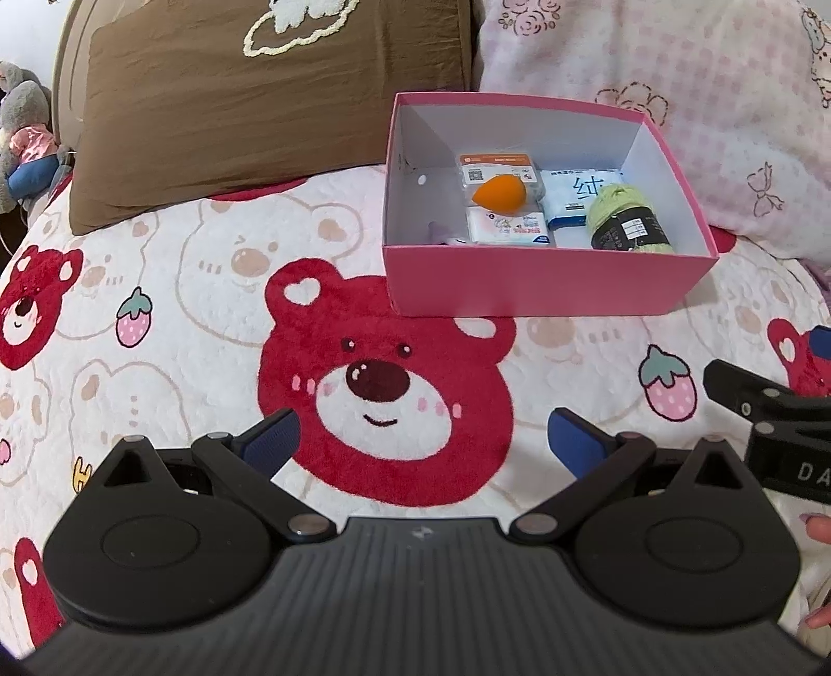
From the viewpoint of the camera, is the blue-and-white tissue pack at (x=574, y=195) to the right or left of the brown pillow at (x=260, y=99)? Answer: Right.
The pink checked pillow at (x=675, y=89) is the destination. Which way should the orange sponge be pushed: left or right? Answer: Right.
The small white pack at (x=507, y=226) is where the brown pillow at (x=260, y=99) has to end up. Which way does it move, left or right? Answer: Right.
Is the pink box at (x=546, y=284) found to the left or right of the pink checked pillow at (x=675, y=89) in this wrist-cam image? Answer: Left.
